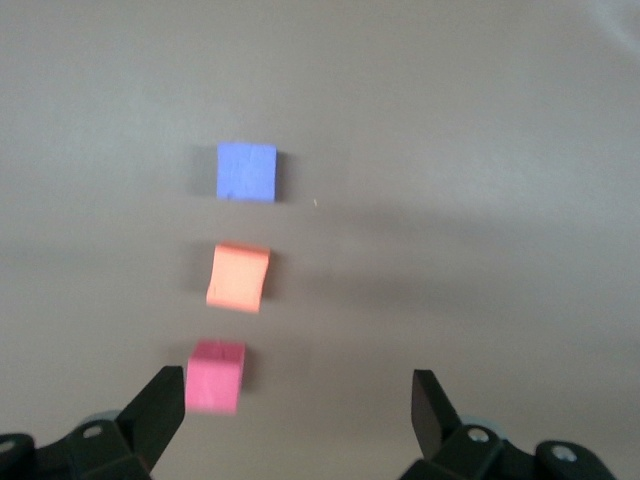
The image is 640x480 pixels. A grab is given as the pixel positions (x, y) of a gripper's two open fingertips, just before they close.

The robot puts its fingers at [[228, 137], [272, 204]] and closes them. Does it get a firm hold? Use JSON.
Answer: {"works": true}

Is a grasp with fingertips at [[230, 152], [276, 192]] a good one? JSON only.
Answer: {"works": false, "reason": "too_narrow"}

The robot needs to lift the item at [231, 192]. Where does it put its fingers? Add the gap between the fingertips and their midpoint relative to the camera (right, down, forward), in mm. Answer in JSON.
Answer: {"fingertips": [[212, 171], [285, 174]], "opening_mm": 82, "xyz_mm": [-85, -82, 446]}

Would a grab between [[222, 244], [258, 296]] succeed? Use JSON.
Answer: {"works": false, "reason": "too_narrow"}

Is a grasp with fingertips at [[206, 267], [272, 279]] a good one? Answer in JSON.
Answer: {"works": true}

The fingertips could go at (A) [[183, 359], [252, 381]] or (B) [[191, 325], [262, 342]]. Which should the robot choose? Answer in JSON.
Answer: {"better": "A", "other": "misses"}

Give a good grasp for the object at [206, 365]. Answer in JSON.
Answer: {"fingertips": [[186, 371], [250, 376]]}

